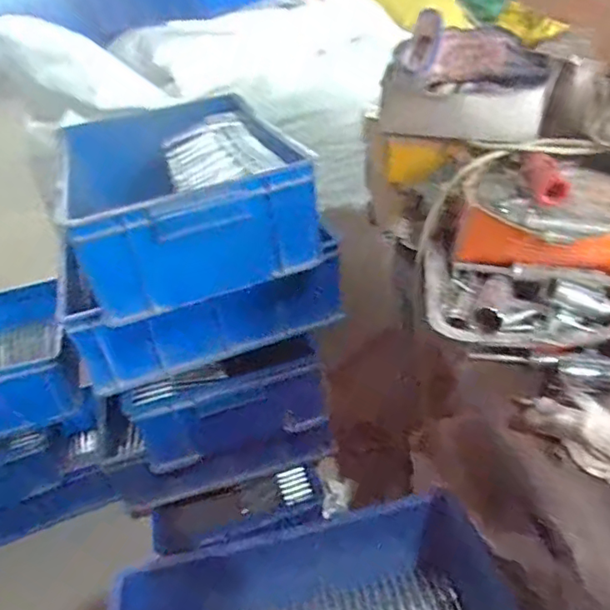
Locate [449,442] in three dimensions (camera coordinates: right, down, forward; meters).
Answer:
(0.240, 0.228, 0.924)

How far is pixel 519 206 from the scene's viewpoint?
588mm

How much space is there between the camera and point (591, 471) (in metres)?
0.435

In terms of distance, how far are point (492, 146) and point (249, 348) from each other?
444 mm

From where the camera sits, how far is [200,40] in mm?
1140

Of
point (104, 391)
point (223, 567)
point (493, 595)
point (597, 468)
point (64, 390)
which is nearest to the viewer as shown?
point (597, 468)

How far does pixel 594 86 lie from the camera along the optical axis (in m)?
0.608

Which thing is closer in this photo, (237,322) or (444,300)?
(444,300)

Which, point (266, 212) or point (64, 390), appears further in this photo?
point (64, 390)

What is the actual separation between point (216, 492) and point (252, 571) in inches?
12.31

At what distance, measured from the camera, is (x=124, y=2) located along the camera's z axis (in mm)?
1352

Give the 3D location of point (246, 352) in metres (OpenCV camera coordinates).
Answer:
(-0.090, 0.074, 0.854)

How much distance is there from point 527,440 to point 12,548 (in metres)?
1.291

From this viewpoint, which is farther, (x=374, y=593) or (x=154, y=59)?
(x=154, y=59)

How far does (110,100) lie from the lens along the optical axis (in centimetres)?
133.6

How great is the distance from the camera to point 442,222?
2.133ft

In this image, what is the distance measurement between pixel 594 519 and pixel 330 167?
840 millimetres

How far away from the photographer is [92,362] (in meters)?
0.759

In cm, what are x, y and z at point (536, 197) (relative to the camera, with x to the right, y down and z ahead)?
(23.7, -11.0, 56.9)

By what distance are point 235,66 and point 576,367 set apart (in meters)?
0.959

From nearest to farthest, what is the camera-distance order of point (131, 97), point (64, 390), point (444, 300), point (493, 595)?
point (444, 300), point (493, 595), point (64, 390), point (131, 97)

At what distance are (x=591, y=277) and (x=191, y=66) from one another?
0.915 metres

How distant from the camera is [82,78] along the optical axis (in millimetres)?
1363
